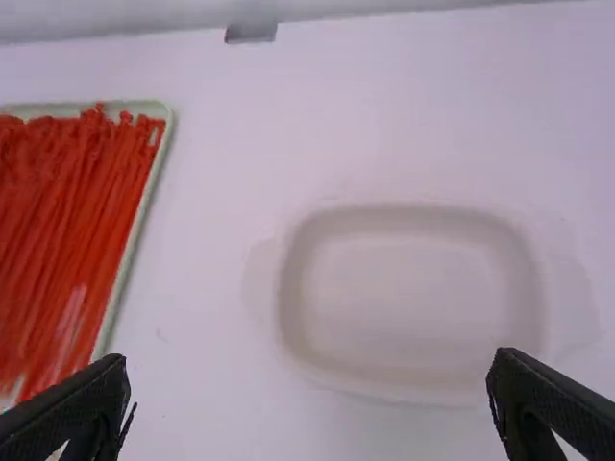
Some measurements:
Tell me the distance from the viewpoint to point (114, 340). I need it in inches. Number only. 13.0
Depth of point (102, 118) from the viewer (inches)? Number only. 16.9
What depth would a depth sensor at the camera report for point (397, 229) (inches)? Number only. 12.5
Say which is nearer to the lens: point (476, 269) or point (233, 199). point (476, 269)
Estimate the real-world distance between point (114, 340) and point (476, 269). I need it in inches. Number only. 12.4
Give the depth of point (587, 328) relative to the camera. I need it in inches. Number only. 10.7
How far into the scene is point (30, 180), counting from the camera (inches)? Number only. 16.0
